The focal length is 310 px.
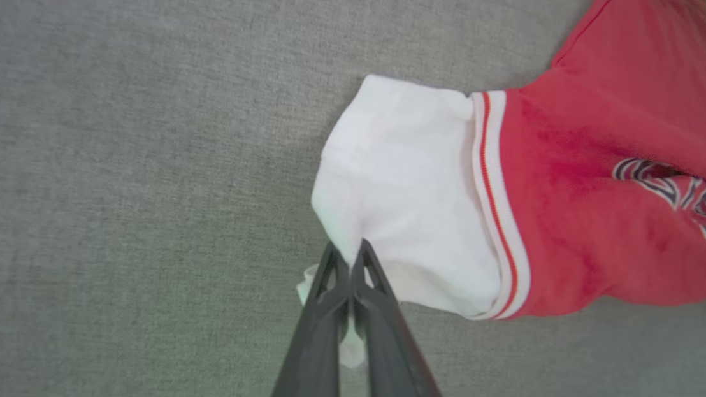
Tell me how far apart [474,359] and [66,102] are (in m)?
0.204

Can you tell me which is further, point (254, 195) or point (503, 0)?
point (503, 0)

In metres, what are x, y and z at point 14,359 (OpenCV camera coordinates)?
(-0.128, 0.061, 0.109)

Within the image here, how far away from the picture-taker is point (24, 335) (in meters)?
0.109

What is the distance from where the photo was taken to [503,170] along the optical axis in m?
0.141

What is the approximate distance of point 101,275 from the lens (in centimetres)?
11.5

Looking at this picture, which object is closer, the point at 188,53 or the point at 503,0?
the point at 188,53

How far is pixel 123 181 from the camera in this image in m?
0.115

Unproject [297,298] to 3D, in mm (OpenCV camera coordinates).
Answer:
(-23, 42, 132)

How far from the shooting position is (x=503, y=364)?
0.509 feet

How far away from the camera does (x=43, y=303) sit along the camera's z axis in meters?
0.110

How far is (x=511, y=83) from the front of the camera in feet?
0.511

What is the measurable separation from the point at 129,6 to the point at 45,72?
3.9cm

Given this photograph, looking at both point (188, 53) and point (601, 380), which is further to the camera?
point (601, 380)

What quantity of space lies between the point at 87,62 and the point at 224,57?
1.95 inches

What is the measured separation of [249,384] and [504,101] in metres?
0.169

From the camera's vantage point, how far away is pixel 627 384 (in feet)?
0.570

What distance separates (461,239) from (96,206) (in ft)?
0.473

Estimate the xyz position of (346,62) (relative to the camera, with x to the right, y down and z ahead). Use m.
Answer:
(-0.003, -0.060, 0.136)

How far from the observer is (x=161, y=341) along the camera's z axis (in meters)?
0.122

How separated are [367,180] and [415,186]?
2.2cm
